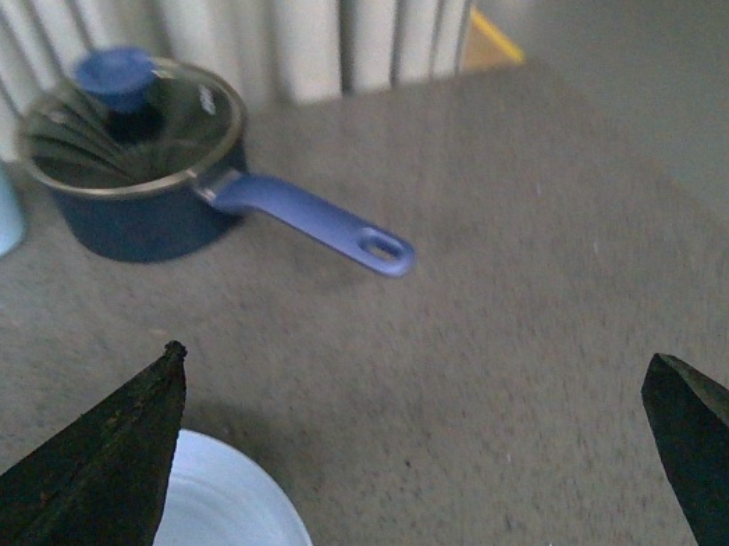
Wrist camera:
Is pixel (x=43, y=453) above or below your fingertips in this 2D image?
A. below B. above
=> A
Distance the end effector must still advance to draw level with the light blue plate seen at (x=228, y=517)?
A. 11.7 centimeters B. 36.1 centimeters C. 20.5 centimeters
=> A
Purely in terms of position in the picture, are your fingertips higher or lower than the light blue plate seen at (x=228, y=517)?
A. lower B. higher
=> B
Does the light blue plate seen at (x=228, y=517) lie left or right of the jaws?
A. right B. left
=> B
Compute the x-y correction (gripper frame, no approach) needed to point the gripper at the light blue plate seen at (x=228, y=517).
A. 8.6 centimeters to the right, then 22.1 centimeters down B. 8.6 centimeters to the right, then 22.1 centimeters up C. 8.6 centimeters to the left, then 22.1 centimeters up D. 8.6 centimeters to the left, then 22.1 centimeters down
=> D
